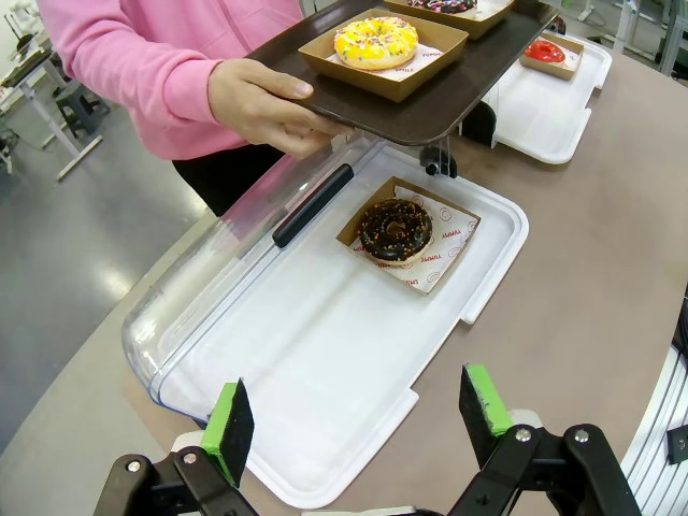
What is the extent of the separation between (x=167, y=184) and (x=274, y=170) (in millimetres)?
2002

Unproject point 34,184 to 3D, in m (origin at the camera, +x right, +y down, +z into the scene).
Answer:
(-2.568, -0.659, 2.462)

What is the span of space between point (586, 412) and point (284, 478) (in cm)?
34.9

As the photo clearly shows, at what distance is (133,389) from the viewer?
0.471 meters

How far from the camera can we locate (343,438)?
39.8 cm

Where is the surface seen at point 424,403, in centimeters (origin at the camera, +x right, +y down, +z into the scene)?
(8.9, 15.5, 40.7)

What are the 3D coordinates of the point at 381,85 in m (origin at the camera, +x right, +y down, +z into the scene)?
(0.034, -0.165, 0.334)

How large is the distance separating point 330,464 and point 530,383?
0.241 m

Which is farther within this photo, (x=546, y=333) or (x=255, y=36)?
(x=255, y=36)

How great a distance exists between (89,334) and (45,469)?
74.6 cm

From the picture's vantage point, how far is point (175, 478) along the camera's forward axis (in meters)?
0.087

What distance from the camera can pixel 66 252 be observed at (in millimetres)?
1956

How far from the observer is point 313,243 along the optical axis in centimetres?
53.6

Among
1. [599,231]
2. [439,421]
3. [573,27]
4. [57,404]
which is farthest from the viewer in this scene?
[573,27]

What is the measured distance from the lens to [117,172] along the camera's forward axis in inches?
88.19

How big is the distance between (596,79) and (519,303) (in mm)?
541

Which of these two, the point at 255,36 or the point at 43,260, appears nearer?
the point at 255,36

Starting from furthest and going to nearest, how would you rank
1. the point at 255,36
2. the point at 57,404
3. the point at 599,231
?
the point at 57,404 → the point at 255,36 → the point at 599,231

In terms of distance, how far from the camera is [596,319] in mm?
411

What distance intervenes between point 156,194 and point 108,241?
39.4cm

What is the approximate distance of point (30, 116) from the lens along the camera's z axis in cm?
330.9

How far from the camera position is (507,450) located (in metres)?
0.087

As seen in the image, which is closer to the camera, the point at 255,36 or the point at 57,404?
the point at 255,36
